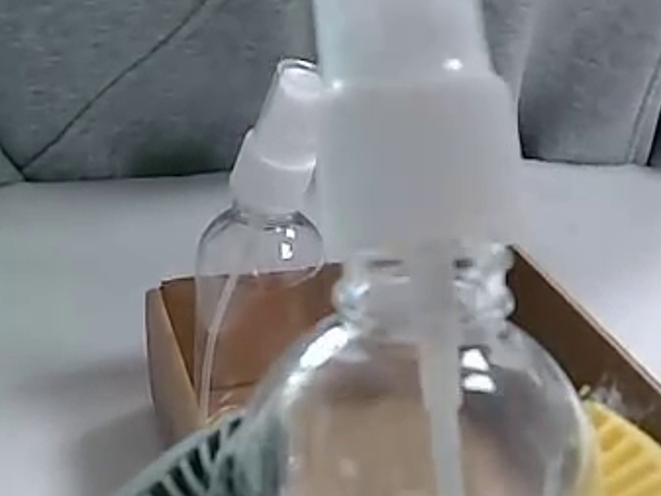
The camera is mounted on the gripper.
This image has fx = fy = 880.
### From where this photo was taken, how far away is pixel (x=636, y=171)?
Maybe 528 mm.

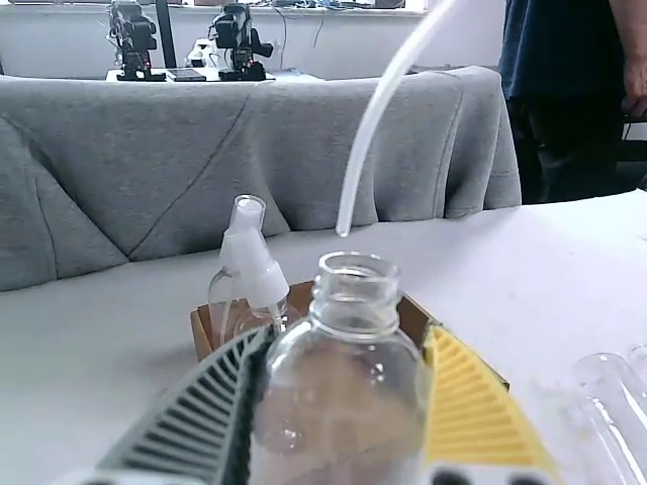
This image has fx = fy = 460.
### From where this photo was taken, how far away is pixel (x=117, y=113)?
Maybe 374 mm.

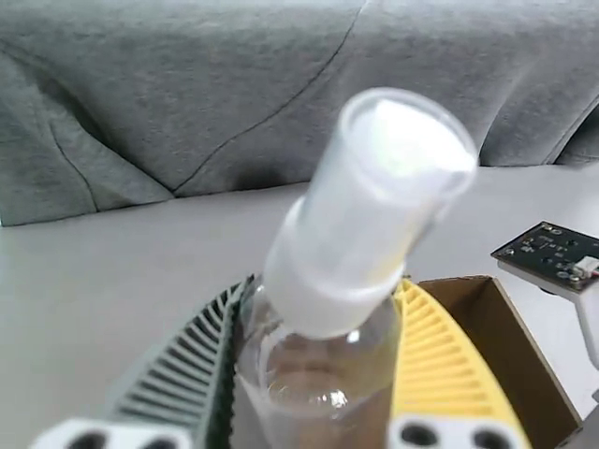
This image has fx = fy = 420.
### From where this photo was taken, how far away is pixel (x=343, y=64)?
Maybe 267 mm.

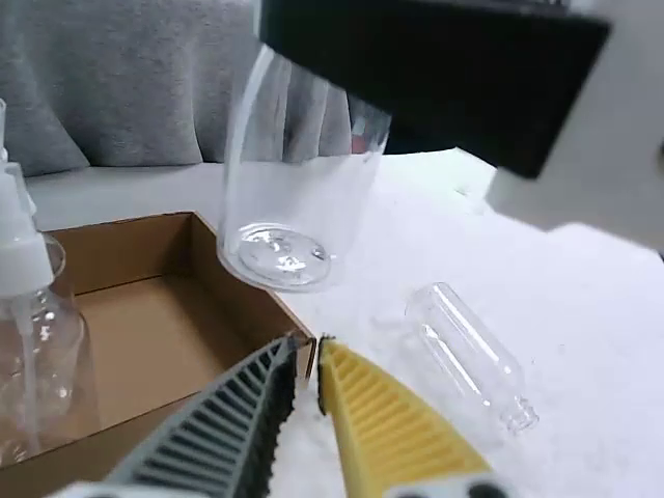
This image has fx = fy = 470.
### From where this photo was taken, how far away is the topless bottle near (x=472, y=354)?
Maybe 343 mm.

